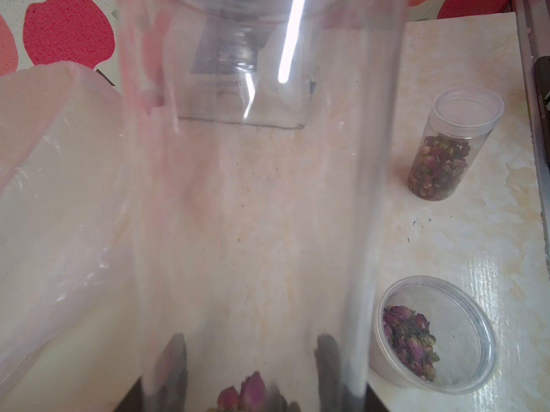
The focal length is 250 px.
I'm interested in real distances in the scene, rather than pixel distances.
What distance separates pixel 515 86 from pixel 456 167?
239 mm

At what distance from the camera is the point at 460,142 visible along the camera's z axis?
0.883 feet

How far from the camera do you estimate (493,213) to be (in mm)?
325

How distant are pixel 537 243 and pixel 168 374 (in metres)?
0.388

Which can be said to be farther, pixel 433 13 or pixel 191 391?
pixel 433 13

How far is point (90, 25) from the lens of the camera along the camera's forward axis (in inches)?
18.96

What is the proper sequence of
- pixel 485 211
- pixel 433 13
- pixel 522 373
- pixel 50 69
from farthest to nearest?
pixel 433 13 > pixel 485 211 > pixel 522 373 > pixel 50 69

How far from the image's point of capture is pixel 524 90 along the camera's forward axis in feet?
1.334

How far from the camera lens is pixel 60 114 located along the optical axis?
0.413ft

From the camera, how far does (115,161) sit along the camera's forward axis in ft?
0.498

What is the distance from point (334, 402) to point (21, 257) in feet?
0.440

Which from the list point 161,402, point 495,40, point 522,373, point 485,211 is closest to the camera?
point 161,402

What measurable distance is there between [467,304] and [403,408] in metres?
0.134

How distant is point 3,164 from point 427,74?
60.8cm

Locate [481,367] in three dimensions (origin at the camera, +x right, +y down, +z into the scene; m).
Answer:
(0.125, 0.092, 0.167)

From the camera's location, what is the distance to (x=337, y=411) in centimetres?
8.2

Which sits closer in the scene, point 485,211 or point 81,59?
point 485,211

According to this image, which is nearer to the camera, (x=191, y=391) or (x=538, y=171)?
(x=191, y=391)

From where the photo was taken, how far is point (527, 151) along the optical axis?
0.357 metres

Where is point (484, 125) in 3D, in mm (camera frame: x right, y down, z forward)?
(191, -70, 251)

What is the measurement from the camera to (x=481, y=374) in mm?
162

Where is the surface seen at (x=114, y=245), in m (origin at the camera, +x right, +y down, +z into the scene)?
(-0.088, 0.020, 0.129)

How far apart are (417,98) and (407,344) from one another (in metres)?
0.368
